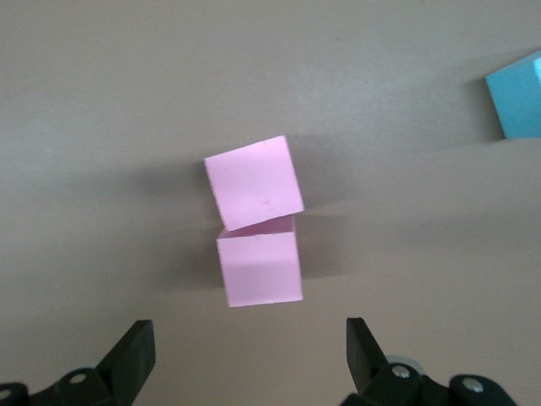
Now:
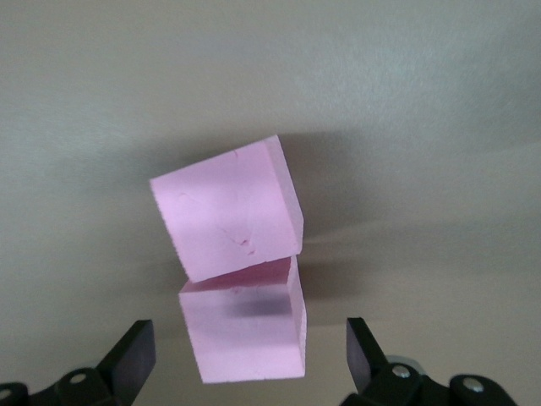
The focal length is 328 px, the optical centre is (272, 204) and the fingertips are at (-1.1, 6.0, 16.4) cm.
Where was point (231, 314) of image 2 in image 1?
[253, 253]
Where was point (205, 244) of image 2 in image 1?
[239, 203]
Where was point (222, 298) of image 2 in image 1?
[248, 241]
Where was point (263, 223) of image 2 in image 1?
[279, 190]
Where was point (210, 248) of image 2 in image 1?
[242, 206]
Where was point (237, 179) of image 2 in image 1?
[263, 160]
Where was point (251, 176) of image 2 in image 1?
[273, 158]
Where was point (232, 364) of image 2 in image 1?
[251, 292]
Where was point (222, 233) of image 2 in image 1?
[251, 196]
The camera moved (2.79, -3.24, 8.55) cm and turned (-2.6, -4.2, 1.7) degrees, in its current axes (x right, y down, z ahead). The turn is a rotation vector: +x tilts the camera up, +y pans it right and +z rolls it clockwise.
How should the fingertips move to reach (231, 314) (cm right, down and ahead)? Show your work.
In image 1: (253, 253)
Lens distortion: small
Corrected for the turn = (253, 253) rotated by (2.6, 4.2, -1.7) degrees = (278, 238)
Disparity in y = 238 - 314 = -76 px
Pixels from centre = 238 - 204 = 34 px
Depth = (focal length × move down - pixels from centre × move ahead) / disparity = (328 × (-3.24) - 34 × 8.55) / (-76) = (-1062.72 - 290.7) / (-76) = -1353.42 / (-76) = 17.8 cm
Right of the camera = (x - centre x) × depth / focal length = (231 - 272) × 17.8 / 328 = -2.2 cm
Down from the camera = (y - centre y) × depth / focal length = (314 - 204) × 17.8 / 328 = 6.0 cm
From the fingertips = (right, down, depth) - fingertips = (-2.2, 6.0, 17.8) - (-1.1, 6.0, 16.4) = (-1.1, 0.0, 1.4) cm
Is that point where the fingertips would close? maybe
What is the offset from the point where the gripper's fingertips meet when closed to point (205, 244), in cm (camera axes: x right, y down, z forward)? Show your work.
In image 1: (239, 203)
Lens distortion: small
Corrected for the turn = (239, 203) rotated by (2.6, 4.2, -1.7) degrees = (263, 189)
Disparity in x = 263 - 205 = 58 px
Pixels from centre = 263 - 272 = -9 px
Depth = (focal length × move right - pixels from centre × move ahead) / disparity = (328 × 2.79 - (-9) × 8.55) / 58 = (915.12 - (-76.95)) / 58 = 992.07 / 58 = 17.1 cm
Right of the camera = (x - centre x) × depth / focal length = (205 - 272) × 17.1 / 328 = -3.5 cm
Down from the camera = (y - centre y) × depth / focal length = (244 - 204) × 17.1 / 328 = 2.1 cm
From the fingertips = (right, down, depth) - fingertips = (-3.5, 2.1, 17.1) - (-1.1, 6.0, 16.4) = (-2.4, -3.9, 0.7) cm
Is that point where the fingertips would close? no
